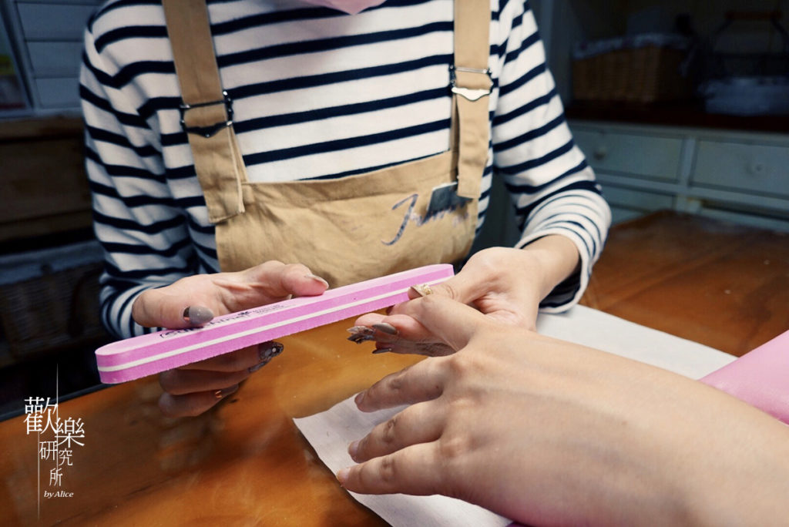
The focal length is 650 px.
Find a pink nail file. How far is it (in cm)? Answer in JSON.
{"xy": [256, 327], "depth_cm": 35.0}
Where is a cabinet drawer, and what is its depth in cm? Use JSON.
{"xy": [631, 153], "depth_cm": 120.2}
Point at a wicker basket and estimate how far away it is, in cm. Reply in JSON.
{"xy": [629, 73], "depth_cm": 125.6}
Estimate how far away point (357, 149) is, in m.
0.541
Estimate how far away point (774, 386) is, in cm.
35.9
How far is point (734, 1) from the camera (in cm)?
127.2
